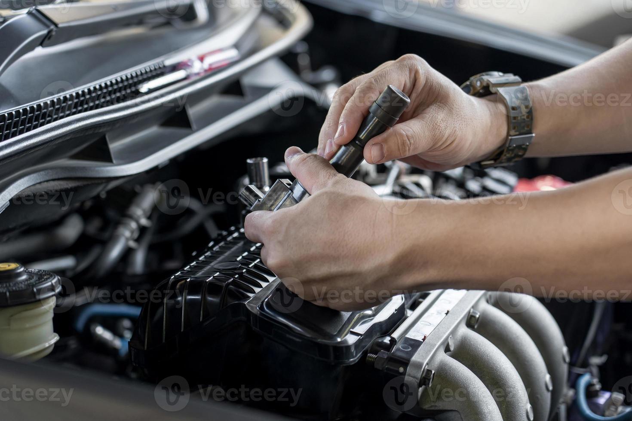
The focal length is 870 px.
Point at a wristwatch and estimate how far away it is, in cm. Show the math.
Location: (513, 113)
Edge pixels: (496, 71), (516, 161)
Apparent size = sqrt((516 - 496)^2 + (161 - 71)^2) = 92 px
Actual size ≈ 8.0 cm
Distance from the camera = focal length * actual size / apparent size = 870 * 8.0 / 92 = 75.7 cm
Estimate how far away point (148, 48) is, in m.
0.794
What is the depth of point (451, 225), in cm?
55.5
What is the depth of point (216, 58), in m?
0.817
